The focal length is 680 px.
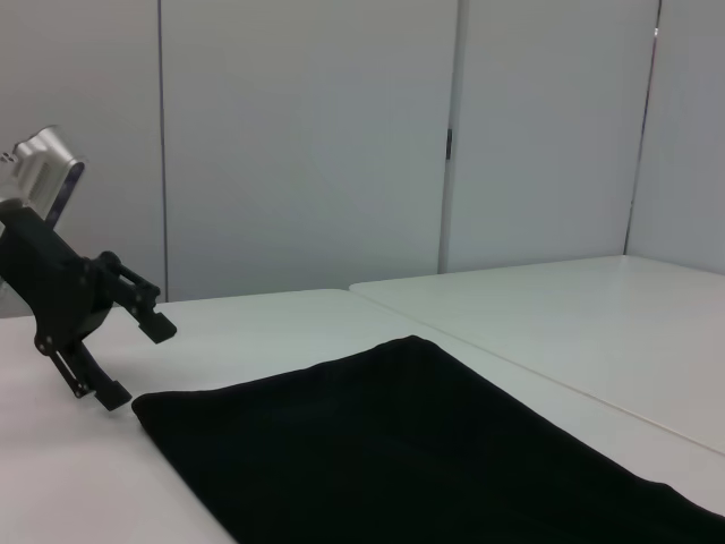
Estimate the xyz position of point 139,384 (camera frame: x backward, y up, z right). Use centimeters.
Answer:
(-55.7, -8.9, -18.5)

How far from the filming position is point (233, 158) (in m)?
0.872

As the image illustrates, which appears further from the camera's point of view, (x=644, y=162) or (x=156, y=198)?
(x=644, y=162)

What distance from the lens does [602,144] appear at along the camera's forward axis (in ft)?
3.740

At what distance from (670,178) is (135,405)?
38.08 inches

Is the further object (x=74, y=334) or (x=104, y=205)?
(x=104, y=205)

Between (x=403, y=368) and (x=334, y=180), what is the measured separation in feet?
1.359

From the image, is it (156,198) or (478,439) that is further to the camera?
(156,198)

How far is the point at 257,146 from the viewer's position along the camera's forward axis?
88.1cm

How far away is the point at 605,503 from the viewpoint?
0.403 meters

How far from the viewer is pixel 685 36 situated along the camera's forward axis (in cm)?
109.8

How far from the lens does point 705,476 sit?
1.477 feet

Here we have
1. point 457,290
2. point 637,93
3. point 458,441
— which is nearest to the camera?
point 458,441

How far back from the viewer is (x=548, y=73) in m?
1.054

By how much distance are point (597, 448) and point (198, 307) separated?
0.478 metres

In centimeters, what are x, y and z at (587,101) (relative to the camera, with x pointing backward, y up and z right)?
(-110.3, 27.5, 34.8)

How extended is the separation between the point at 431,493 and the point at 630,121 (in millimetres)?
934

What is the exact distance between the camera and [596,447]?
0.485m

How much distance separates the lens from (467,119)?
1009 millimetres

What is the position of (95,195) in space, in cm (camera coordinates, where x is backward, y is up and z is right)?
(-81.5, 9.2, -32.2)

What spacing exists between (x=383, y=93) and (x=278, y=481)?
2.136ft

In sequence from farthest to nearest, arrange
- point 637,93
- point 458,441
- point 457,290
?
point 637,93
point 457,290
point 458,441

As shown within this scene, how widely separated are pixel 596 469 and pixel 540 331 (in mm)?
328
